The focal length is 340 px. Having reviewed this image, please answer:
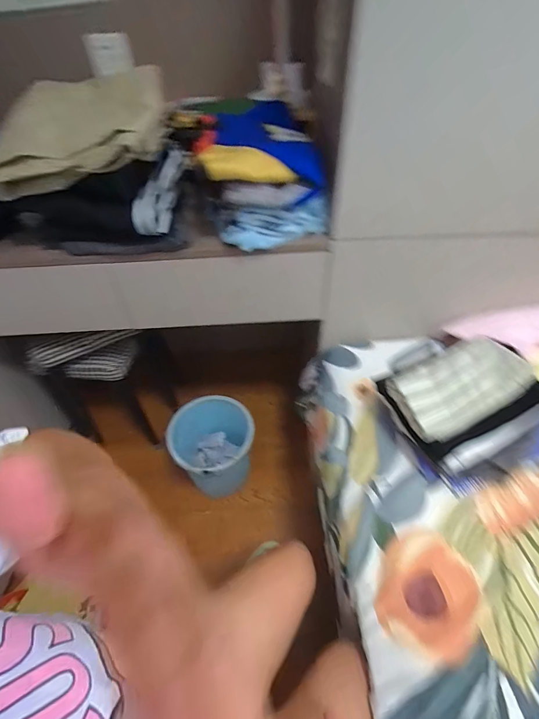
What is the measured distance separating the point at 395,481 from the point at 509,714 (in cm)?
29.5

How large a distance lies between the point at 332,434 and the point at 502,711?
0.429m

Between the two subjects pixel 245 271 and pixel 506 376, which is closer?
pixel 506 376

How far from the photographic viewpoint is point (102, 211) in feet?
2.028

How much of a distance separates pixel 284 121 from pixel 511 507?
924mm

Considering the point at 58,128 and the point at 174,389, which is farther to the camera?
the point at 174,389

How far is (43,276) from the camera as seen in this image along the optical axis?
715 millimetres

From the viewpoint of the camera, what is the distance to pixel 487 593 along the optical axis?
494mm

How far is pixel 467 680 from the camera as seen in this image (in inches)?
17.26

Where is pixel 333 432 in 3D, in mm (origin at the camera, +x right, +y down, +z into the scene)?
(133, 152, 713)

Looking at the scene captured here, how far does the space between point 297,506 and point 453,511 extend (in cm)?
59.2

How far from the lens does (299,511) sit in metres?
1.063

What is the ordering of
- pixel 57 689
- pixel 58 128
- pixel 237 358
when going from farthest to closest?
pixel 237 358, pixel 58 128, pixel 57 689

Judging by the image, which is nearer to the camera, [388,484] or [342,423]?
[388,484]

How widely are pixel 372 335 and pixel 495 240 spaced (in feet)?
1.070

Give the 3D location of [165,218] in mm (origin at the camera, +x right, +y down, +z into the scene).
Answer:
(-196, -266, 650)

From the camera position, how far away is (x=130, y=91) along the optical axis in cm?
58.9

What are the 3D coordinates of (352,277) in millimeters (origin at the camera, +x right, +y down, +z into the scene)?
(185, -181, 766)

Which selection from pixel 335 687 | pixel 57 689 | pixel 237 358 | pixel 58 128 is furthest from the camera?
pixel 237 358

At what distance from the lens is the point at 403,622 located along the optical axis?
1.622ft

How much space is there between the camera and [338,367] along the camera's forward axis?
79.7cm

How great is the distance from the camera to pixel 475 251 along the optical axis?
72.4 cm

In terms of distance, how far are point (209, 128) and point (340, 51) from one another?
10.39 inches
